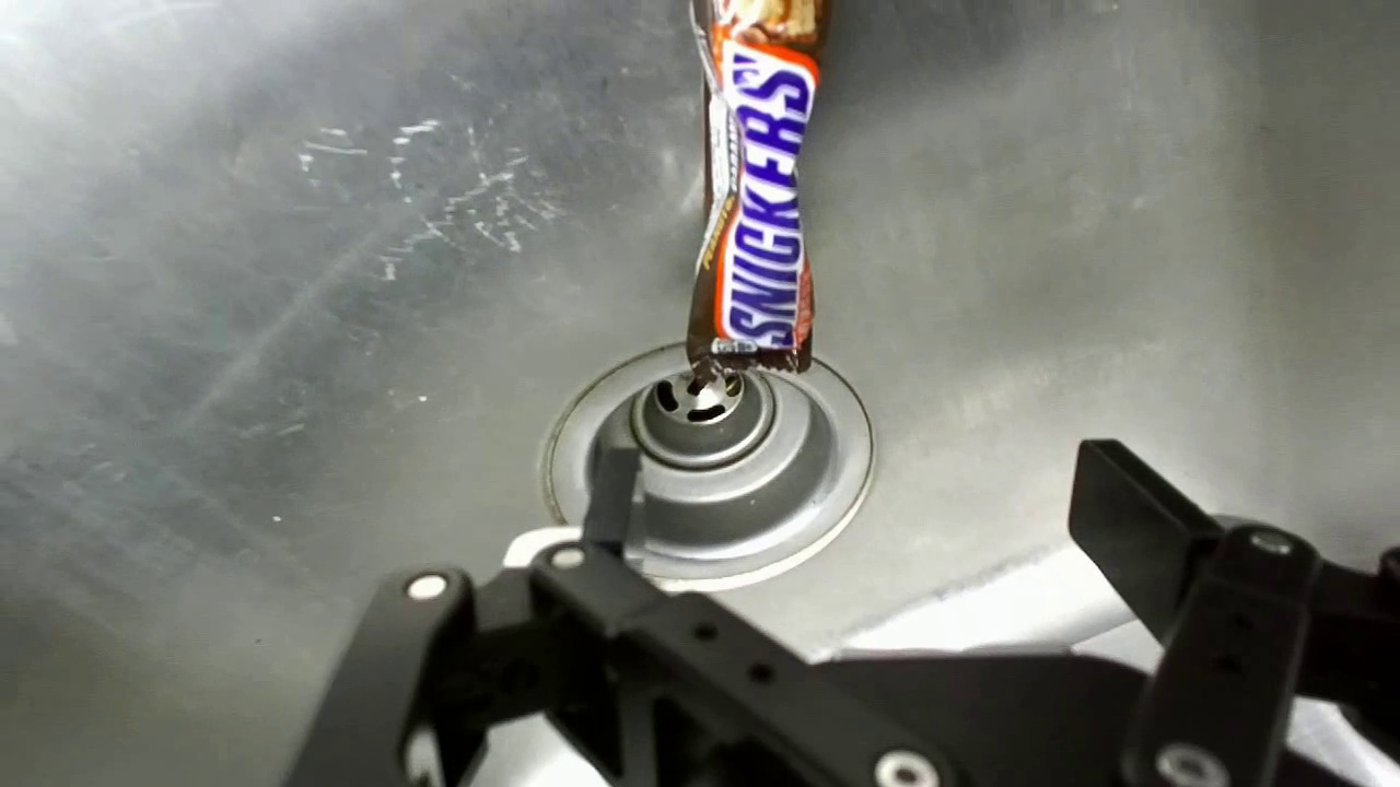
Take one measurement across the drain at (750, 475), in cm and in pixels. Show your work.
True span ≈ 11.5 cm
Edge pixels: (548, 452), (864, 488)
Span in the image = √((864 - 548)² + (488 - 452)²) = 318 px
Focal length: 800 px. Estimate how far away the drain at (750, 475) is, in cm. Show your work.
Depth = focal length × true span / span in the image = 800 × 11.5 / 318 = 28.9 cm
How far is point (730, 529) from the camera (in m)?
0.312
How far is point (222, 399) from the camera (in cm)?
22.9
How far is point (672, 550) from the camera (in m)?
0.312
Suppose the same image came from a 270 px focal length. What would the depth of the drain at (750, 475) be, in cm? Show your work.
Depth = focal length × true span / span in the image = 270 × 11.5 / 318 = 9.8 cm
